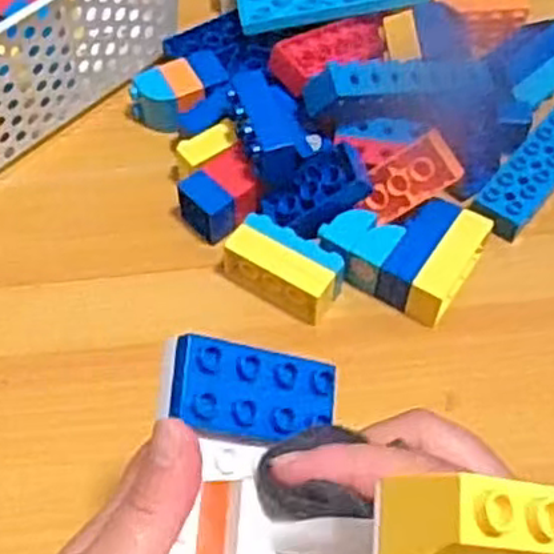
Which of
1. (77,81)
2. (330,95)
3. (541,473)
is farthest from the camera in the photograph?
(77,81)

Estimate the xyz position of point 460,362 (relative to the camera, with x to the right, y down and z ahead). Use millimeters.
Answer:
(102, 48, 485)

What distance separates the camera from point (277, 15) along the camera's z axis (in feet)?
1.941

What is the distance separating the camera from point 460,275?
1.656ft

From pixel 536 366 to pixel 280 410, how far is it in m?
0.233

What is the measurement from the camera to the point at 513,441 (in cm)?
46.7

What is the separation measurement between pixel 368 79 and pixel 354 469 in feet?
1.028

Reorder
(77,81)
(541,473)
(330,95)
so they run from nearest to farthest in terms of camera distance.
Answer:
(541,473) → (330,95) → (77,81)

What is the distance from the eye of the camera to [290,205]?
1.714 feet

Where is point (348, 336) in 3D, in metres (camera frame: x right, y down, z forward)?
(0.041, 0.034, 0.494)

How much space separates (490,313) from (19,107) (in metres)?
0.313

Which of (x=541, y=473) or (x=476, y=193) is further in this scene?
(x=476, y=193)

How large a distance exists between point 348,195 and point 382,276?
0.170ft

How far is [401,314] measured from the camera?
500 millimetres

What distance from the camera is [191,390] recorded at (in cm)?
28.9

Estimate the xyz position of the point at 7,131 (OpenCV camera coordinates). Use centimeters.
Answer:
(-17.1, -9.3, 53.8)

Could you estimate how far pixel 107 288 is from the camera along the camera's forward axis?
523mm

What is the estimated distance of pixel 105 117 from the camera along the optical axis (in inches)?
23.13

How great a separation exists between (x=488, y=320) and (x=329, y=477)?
26.6 centimetres

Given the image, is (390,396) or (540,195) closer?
(390,396)

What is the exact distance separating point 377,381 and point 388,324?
37mm

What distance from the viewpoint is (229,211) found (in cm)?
51.4
